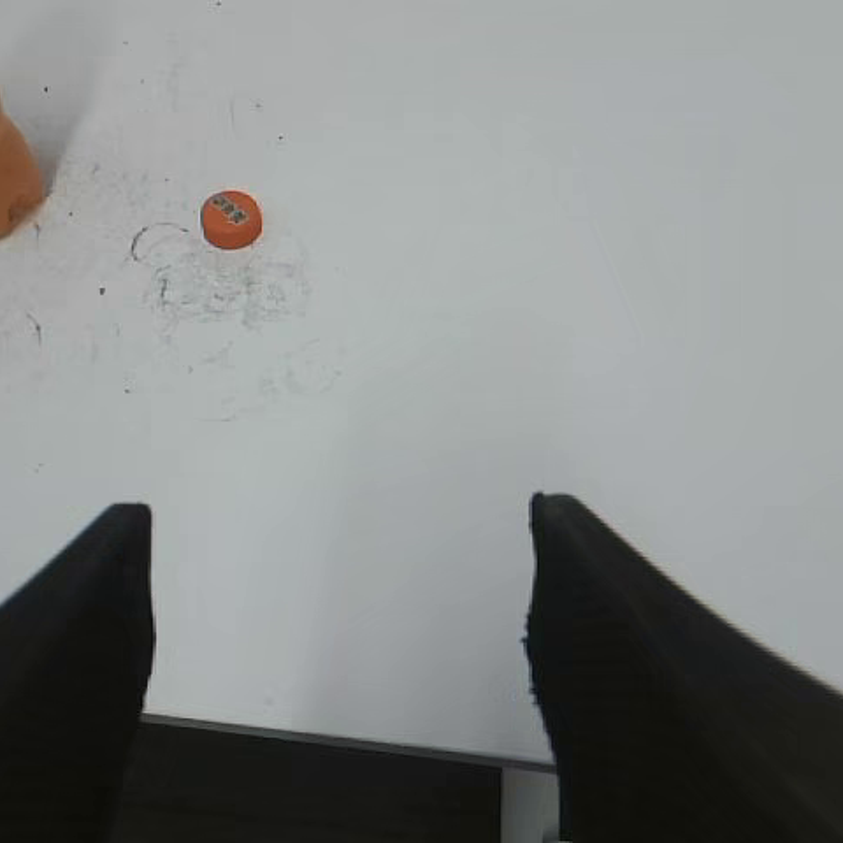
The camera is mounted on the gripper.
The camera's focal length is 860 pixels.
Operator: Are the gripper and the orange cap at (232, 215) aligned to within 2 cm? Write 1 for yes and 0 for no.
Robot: 0
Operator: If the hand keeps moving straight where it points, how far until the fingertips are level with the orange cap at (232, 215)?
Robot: 0.316 m.
